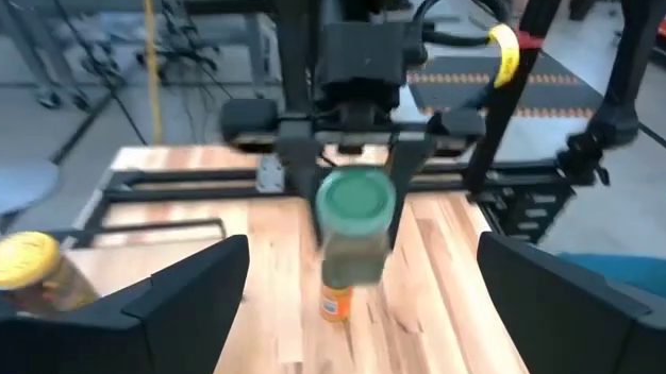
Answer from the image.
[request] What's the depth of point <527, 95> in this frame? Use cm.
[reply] Close to 269.8 centimeters.
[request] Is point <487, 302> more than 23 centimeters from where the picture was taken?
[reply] yep
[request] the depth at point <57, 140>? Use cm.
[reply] 199.7 centimeters or so.
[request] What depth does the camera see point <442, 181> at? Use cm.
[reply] Estimated at 73.3 centimeters.
